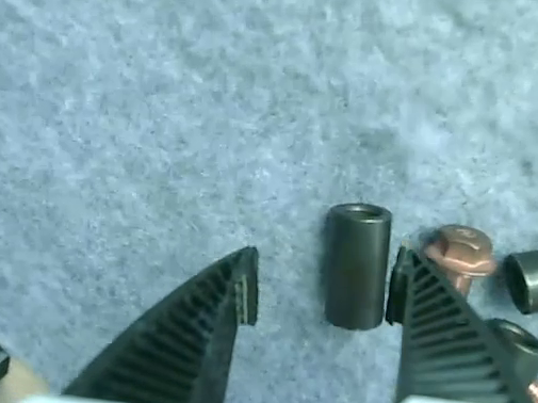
### Someone wants to drag the short black cylindrical metal sleeve at column 359, row 226 to the bolt at column 460, row 250. Do they drag it right or left in the picture?
right

### Is the short black cylindrical metal sleeve at column 359, row 226 too big across to fit between gripper fingers set to 30mm? True or false?
False

